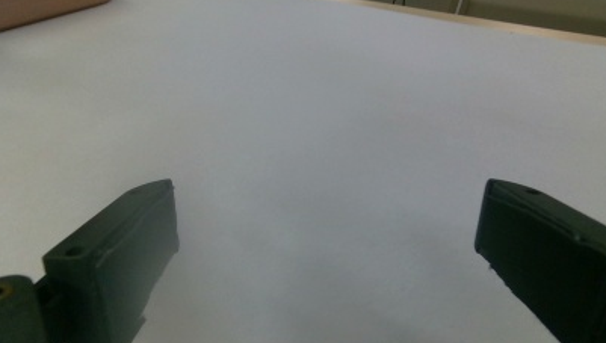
Input: Pixel [590, 271] closer than 1.4 inches to the lens?
A: No B: Yes
Output: A
Input: Find the depth of pixel [364, 150].
A: 4 inches B: 2 inches C: 1 inch D: 8 inches
Output: D
Input: Range to pixel [18, 77]?
A: 18 inches B: 49 inches C: 10 inches D: 29 inches
Output: C
Input: Please tell me whether pixel [428, 139] or pixel [343, 55] is farther from the camera.
A: pixel [428, 139] B: pixel [343, 55]
Output: B
Input: Give me the range from the camera to pixel [88, 24].
A: 30 inches B: 14 inches
Output: B
Input: Need depth of pixel [163, 88] from the camera.
A: 10 inches B: 2 inches C: 5 inches D: 1 inch
Output: A
